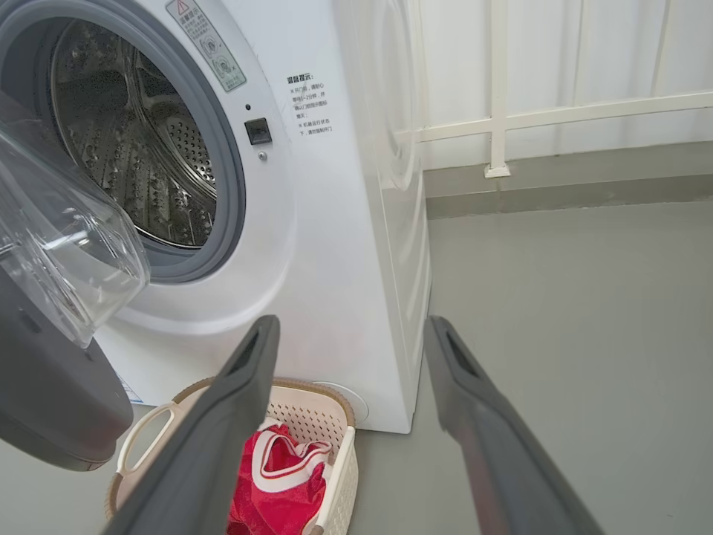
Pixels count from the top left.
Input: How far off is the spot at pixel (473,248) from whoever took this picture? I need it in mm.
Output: 1021 millimeters
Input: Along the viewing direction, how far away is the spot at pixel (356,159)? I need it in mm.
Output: 327 millimeters
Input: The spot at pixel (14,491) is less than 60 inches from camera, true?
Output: yep
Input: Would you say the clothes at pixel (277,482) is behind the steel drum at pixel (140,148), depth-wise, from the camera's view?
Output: nope
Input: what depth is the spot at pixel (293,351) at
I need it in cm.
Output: 48.6 centimeters
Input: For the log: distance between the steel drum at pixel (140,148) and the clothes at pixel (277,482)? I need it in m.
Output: 0.702 meters
